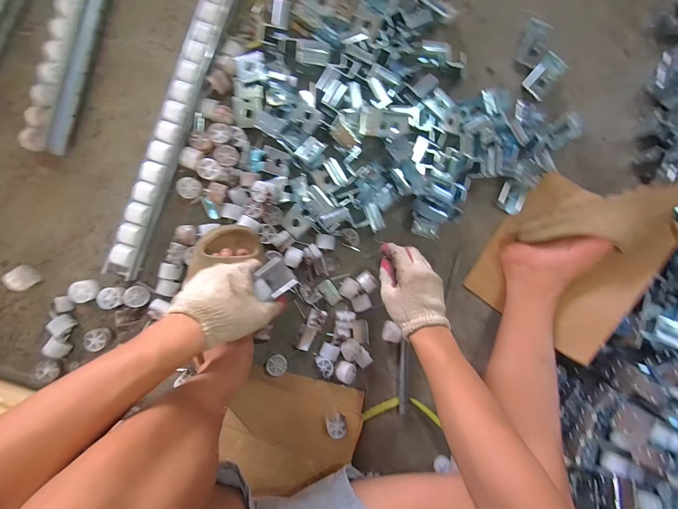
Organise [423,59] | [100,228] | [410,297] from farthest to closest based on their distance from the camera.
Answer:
[423,59], [100,228], [410,297]

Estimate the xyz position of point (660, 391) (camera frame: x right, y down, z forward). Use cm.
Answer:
(47.6, 20.2, 45.8)

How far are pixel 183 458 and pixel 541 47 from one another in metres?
0.864

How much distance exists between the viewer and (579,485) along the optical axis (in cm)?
52.5

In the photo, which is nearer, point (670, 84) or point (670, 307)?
point (670, 307)

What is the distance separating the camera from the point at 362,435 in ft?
1.906

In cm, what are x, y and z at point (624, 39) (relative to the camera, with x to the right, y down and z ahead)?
(60.9, -45.6, 65.9)

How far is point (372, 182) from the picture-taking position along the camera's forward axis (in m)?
0.552

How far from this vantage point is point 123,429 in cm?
26.0

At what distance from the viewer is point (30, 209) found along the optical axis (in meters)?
0.516

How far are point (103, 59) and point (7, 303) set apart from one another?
0.435 meters

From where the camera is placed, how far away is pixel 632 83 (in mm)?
651

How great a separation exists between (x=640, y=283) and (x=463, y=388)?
42.0 cm

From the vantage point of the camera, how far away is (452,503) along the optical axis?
45.4 centimetres

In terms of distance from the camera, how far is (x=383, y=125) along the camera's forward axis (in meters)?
0.550

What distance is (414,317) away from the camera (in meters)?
0.429

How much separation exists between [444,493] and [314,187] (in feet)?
1.720

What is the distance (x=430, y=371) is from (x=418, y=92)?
484 millimetres

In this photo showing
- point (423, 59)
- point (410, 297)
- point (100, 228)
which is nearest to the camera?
point (410, 297)

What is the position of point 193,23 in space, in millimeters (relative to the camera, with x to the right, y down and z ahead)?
(-245, -390, 522)

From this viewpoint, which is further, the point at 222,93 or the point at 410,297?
the point at 222,93

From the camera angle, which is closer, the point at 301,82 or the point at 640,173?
the point at 301,82

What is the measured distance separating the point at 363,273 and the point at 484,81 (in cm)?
47.0
